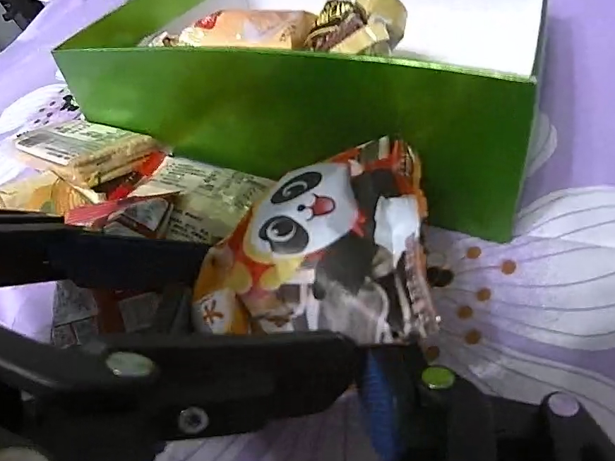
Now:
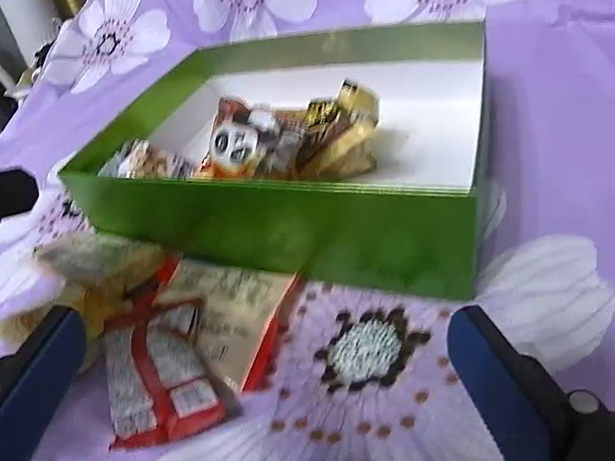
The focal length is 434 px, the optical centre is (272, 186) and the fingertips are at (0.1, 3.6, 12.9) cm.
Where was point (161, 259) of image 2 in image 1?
[145, 149]
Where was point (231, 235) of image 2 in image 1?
[229, 127]
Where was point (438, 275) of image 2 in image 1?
[470, 200]
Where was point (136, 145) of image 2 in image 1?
[150, 36]
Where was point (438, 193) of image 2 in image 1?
[483, 73]
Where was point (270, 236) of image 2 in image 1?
[272, 129]
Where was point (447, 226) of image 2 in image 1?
[489, 125]
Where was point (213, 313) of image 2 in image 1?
[191, 215]
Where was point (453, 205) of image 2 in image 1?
[500, 91]
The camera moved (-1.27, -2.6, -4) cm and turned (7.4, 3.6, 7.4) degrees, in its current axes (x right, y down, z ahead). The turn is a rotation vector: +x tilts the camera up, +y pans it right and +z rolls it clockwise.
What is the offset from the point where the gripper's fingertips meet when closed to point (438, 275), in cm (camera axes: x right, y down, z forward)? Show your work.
Match in image 1: (470, 200)
Lens distortion: too large to triangulate
Depth ≈ 18.4 cm
Right of the camera ≈ 7.5 cm
Down from the camera ≈ 4.0 cm
Offset = (right, down, depth) − fingertips = (7.5, 4.0, 18.4) − (0.1, 3.6, 12.9) = (7.4, 0.4, 5.5) cm
Between the fingers? no
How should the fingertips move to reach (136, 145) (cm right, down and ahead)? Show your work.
Match in image 1: (150, 36)
Lens distortion: too large to triangulate
Depth ≈ 31.3 cm
Right of the camera ≈ -10.2 cm
Down from the camera ≈ -3.1 cm
Offset = (right, down, depth) − fingertips = (-10.2, -3.1, 31.3) − (0.1, 3.6, 12.9) = (-10.3, -6.7, 18.4) cm
Between the fingers? no
